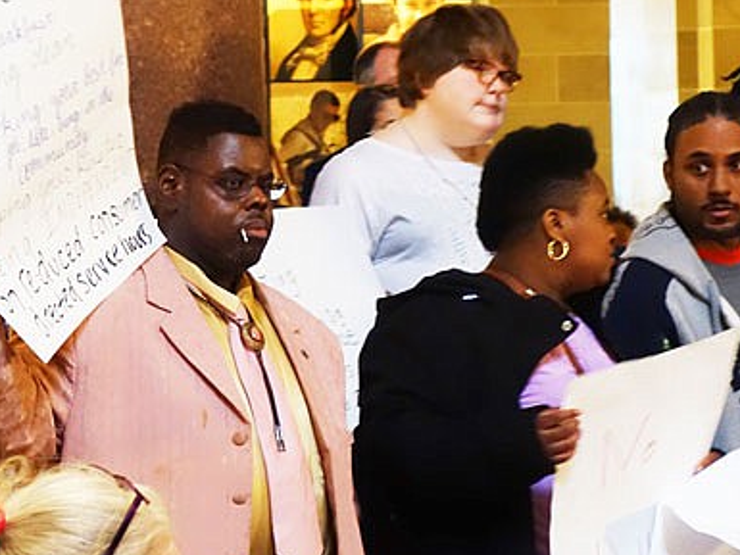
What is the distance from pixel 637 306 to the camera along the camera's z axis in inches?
336

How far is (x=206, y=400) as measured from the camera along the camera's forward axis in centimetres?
682

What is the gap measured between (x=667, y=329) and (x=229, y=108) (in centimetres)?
167

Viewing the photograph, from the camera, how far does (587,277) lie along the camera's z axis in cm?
789

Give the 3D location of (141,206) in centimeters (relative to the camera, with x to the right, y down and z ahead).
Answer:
(-40, -12, 698)

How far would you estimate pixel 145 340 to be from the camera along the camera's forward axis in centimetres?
681

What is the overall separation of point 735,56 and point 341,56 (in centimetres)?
210

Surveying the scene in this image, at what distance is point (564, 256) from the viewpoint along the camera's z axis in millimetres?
7854

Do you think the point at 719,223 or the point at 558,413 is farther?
the point at 719,223

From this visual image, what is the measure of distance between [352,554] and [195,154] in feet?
2.47

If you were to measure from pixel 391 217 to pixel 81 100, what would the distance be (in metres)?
2.97

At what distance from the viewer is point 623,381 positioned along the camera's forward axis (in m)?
7.33

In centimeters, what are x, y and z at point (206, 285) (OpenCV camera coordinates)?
(-29, 1, 700)

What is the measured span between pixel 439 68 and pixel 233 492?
305 centimetres

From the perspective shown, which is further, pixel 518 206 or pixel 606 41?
pixel 606 41

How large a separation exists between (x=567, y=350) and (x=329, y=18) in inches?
476

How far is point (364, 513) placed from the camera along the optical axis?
310 inches

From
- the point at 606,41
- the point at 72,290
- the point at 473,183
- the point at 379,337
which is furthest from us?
the point at 606,41

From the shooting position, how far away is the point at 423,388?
7.62 m

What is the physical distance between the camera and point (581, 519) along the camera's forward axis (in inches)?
291

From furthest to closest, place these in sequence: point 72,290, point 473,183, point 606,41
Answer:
1. point 606,41
2. point 473,183
3. point 72,290

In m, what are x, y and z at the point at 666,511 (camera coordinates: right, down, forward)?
(0.55, 0.43, 7.42)
